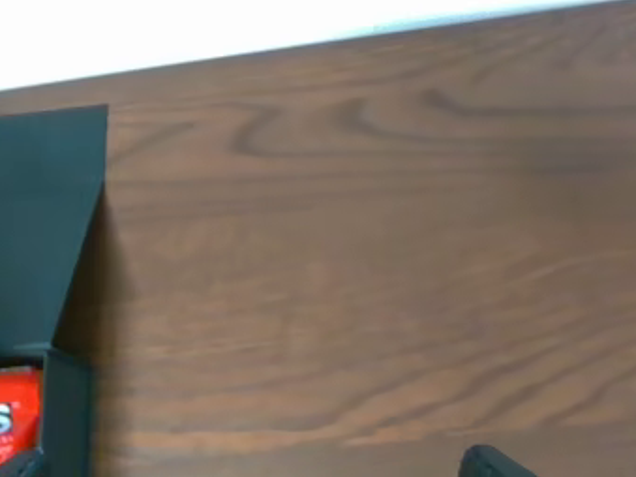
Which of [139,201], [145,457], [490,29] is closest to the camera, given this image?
[145,457]

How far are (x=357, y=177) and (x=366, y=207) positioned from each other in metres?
0.028

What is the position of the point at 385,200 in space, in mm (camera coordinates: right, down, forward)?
(53, -31, 509)

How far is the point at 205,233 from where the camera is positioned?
0.500m

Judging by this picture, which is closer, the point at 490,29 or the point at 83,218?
the point at 83,218

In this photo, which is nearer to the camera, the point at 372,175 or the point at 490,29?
the point at 372,175

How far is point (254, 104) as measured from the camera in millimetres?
546

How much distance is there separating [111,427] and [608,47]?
1.700 ft

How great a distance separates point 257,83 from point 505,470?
50.6 cm

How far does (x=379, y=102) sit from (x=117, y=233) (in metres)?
0.252

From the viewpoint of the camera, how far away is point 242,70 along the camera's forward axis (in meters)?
0.559

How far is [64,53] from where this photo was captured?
0.542 meters

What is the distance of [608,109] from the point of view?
53.4 cm

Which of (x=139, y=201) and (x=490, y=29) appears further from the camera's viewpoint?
(x=490, y=29)

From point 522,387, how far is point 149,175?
0.343m

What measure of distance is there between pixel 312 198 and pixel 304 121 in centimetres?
7.4

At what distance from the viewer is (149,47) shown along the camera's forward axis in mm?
552

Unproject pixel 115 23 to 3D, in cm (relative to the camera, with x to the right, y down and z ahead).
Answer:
(-17.7, -18.8, 52.4)

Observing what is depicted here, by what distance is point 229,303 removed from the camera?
1.569ft

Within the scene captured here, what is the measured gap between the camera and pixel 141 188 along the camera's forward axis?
0.517 meters

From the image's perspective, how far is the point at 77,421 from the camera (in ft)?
1.377

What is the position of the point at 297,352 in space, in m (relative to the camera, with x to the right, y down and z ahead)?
(-0.017, 0.087, 0.463)

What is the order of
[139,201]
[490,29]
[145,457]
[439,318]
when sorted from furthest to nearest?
[490,29]
[139,201]
[439,318]
[145,457]
